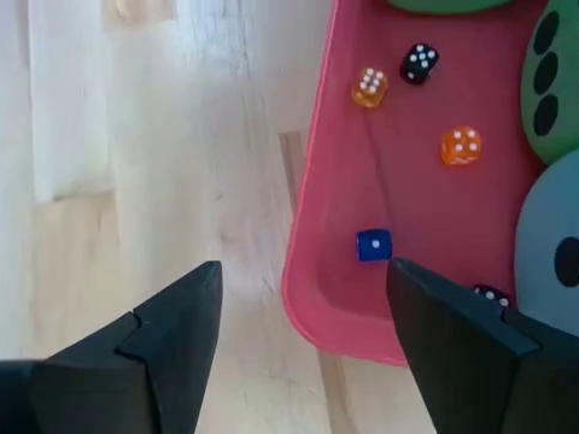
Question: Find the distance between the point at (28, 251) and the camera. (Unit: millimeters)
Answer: 193

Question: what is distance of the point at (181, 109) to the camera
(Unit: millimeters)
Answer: 205

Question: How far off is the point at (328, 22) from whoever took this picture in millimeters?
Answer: 210

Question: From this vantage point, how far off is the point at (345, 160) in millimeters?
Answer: 193

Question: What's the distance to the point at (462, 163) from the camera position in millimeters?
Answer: 187

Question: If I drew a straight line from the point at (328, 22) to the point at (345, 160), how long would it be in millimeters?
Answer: 79

